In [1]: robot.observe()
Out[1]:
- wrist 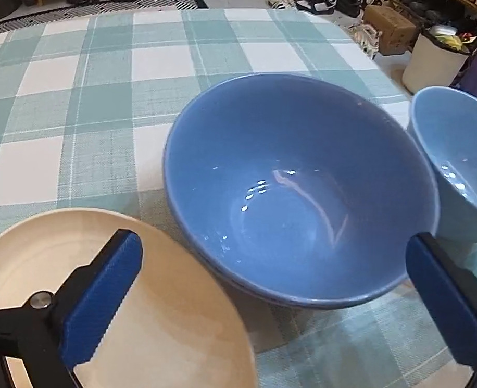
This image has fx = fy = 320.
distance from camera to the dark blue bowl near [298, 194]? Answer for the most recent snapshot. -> 12.2 inches
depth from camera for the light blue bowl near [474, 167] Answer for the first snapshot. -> 13.6 inches
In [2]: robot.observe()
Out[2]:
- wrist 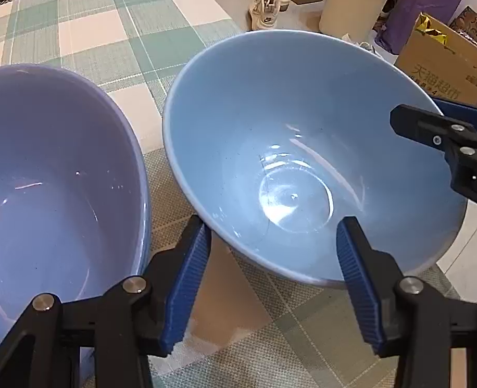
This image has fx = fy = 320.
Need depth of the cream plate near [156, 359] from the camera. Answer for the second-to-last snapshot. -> 8.5 inches
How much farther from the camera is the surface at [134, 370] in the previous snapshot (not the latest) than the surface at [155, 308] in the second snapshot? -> 5.1 inches
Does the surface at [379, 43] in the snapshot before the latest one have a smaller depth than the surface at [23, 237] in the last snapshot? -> no
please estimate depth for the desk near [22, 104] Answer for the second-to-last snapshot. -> 13.8 inches
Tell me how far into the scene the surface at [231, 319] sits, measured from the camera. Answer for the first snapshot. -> 8.5 inches
